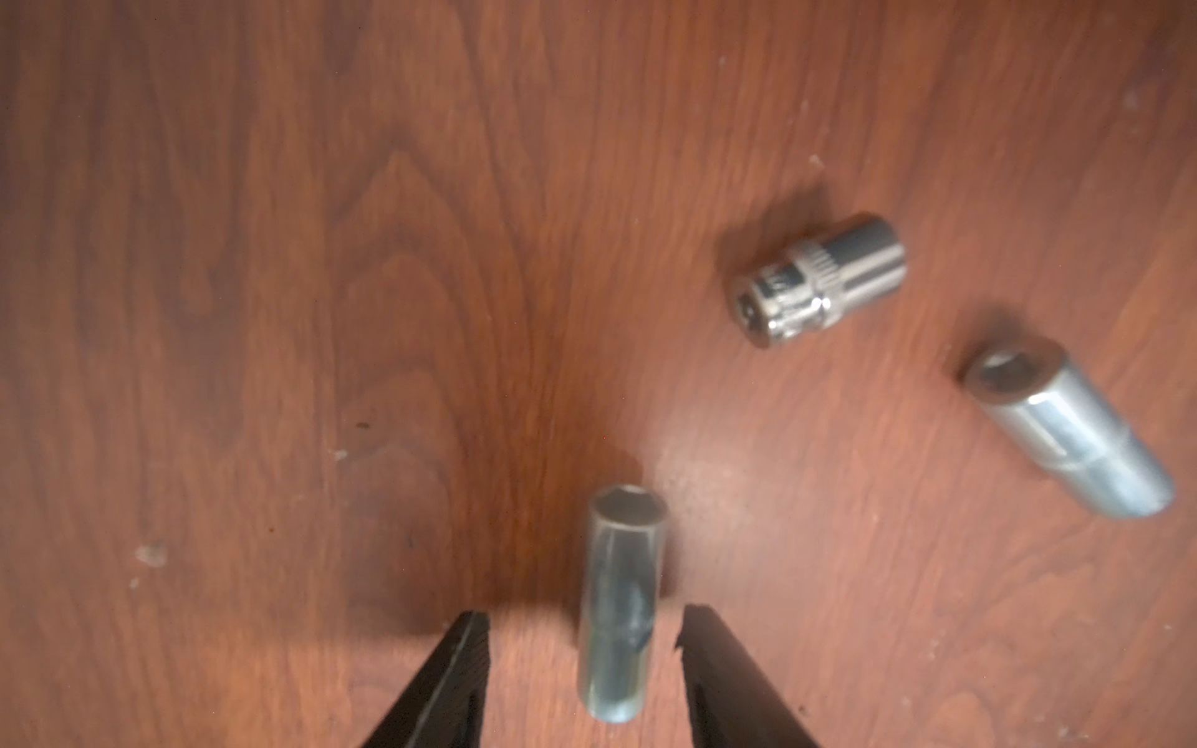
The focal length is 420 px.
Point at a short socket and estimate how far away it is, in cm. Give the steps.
Location: (837, 271)
Endpoints: (797, 242), (840, 318)
Apparent span = √((840 − 797)² + (318 − 242)²) = 87 px
Actual span ≈ 1.5 cm
Distance from the camera = focal length × actual span ÷ apparent span = 420 × 1.5 ÷ 87 = 7.2 cm
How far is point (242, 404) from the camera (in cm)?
8.4
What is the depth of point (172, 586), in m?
0.094
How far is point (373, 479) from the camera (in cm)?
9.1
